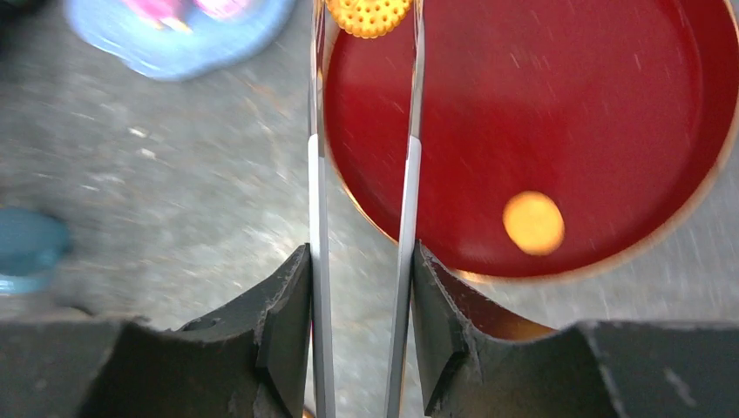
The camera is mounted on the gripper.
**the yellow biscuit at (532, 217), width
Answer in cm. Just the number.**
5.0

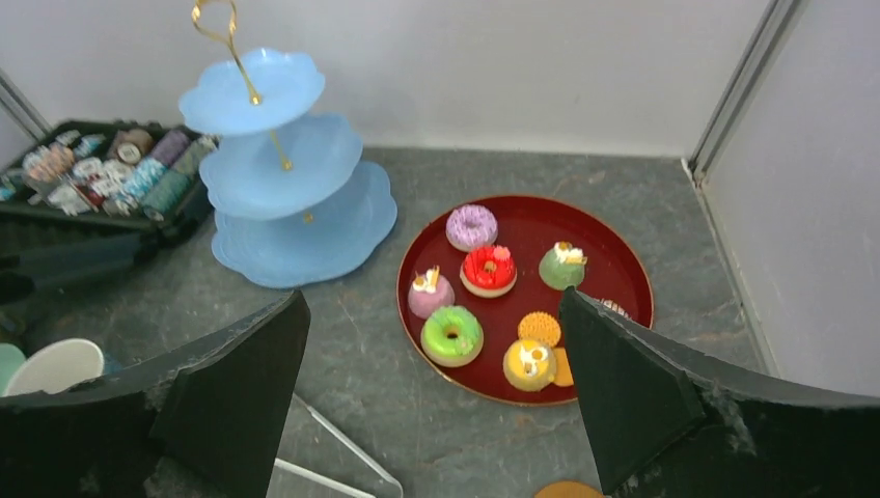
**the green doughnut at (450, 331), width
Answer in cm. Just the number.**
6.7

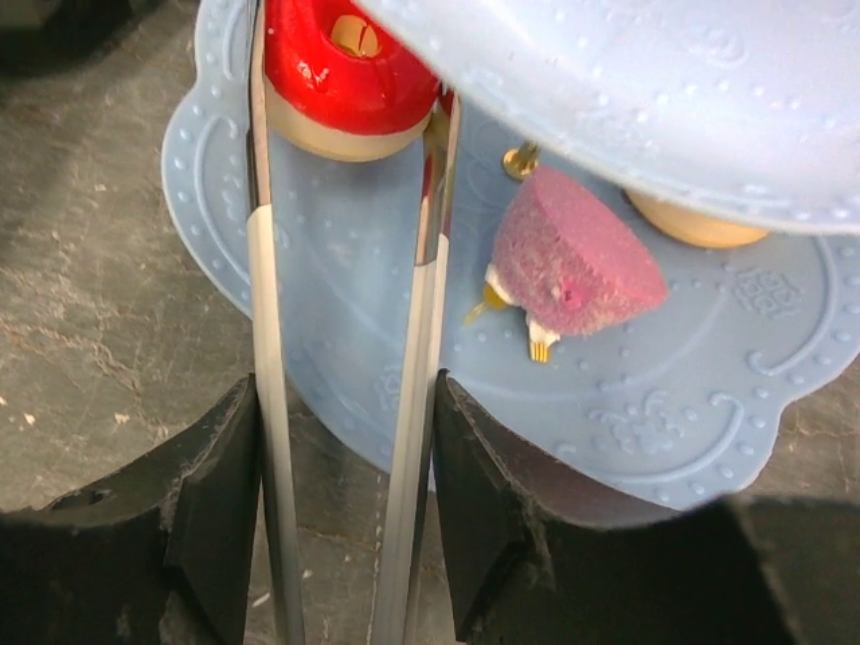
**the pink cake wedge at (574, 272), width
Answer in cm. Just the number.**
4.4

